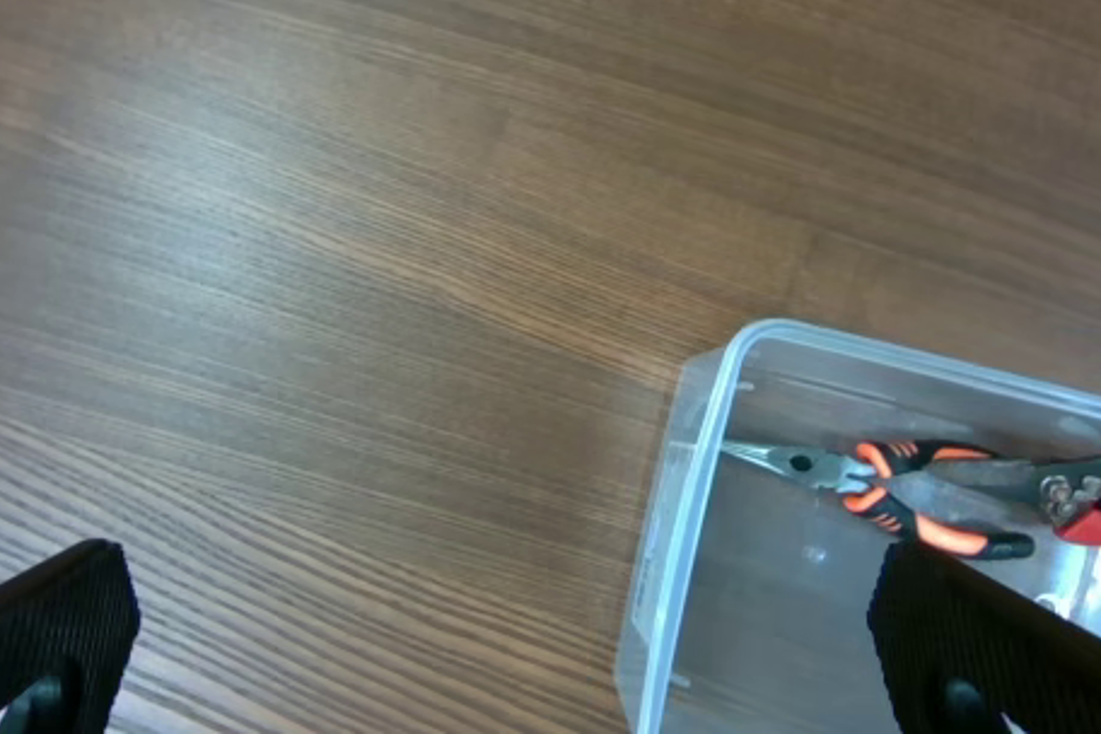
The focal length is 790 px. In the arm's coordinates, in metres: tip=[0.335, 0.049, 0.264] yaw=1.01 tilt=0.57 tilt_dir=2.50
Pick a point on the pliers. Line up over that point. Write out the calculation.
Pliers: at (1075, 491)
Going straight down, the gripper lands at: (478, 439)
Error right in the image ≈ 0.275 m
Error up in the image ≈ -0.021 m
Image right, in the arm's axes = (cos(yaw), sin(yaw)) = (cos(1.01), sin(1.01)) = (0.532, 0.847)
Image up, in the arm's axes = (-sin(yaw), cos(yaw)) = (-0.847, 0.532)
Move = error right * image right + error up * image up = 0.275 * (0.532, 0.847) + (-0.021) * (-0.847, 0.532) = (0.164, 0.222) m
New position = tip + move = (0.335, 0.049) + (0.164, 0.222) = (0.499, 0.271) m
Length of the move = sqrt(0.164^2 + 0.222^2) = 0.276 m
Lined up before the move (within 0.02 m)? 0.276 >= 0.02, so no
